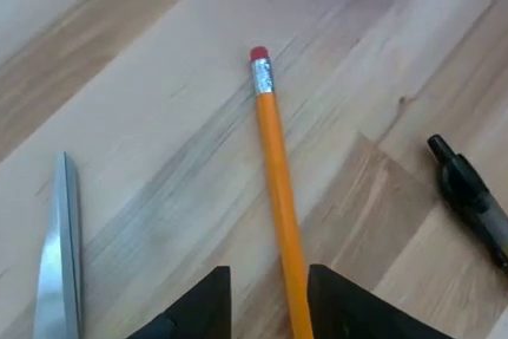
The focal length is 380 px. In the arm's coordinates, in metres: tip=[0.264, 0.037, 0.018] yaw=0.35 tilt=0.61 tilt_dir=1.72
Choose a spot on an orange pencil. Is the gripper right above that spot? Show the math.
Orange pencil: at (281, 225)
Where the gripper would land: (260, 288)
Gap right in the picture ≈ 0.007 m
Gap up in the picture ≈ 0.021 m
Picture right, in the arm's axes = (cos(yaw), sin(yaw)) = (cos(0.35), sin(0.35)) = (0.939, 0.343)
Picture up, in the arm's axes = (-sin(yaw), cos(yaw)) = (-0.343, 0.939)
Move = gap right × picture right + gap up × picture up = 0.007 × (0.939, 0.343) + 0.021 × (-0.343, 0.939) = (-0.001, 0.022) m
New position = tip + move = (0.264, 0.037) + (-0.001, 0.022) = (0.263, 0.059) m
Distance to move = √((-0.001)² + 0.022²) = 0.022 m
Lined up (within 0.02 m)? 0.022 ≥ 0.02, so no
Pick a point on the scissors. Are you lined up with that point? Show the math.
Scissors: at (58, 253)
Where the gripper would land: (260, 288)
Gap right in the picture ≈ -0.067 m
Gap up in the picture ≈ 0.011 m
Picture right, in the arm's axes = (cos(yaw), sin(yaw)) = (cos(0.35), sin(0.35)) = (0.939, 0.343)
Picture up, in the arm's axes = (-sin(yaw), cos(yaw)) = (-0.343, 0.939)
Move = gap right × picture right + gap up × picture up = -0.067 × (0.939, 0.343) + 0.011 × (-0.343, 0.939) = (-0.067, -0.013) m
New position = tip + move = (0.264, 0.037) + (-0.067, -0.013) = (0.197, 0.024) m
Distance to move = √((-0.067)² + (-0.013)²) = 0.068 m
Lined up (within 0.02 m)? 0.068 ≥ 0.02, so no
